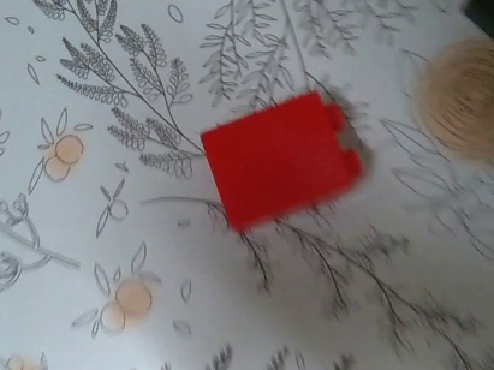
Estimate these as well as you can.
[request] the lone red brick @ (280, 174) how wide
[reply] 3.9 cm.
